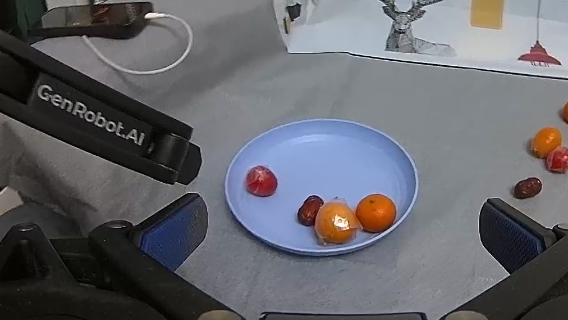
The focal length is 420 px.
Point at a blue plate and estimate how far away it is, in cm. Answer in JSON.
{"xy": [314, 139], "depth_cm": 50.2}
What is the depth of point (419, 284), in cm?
33.9
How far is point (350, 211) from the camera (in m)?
0.38
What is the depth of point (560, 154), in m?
0.45
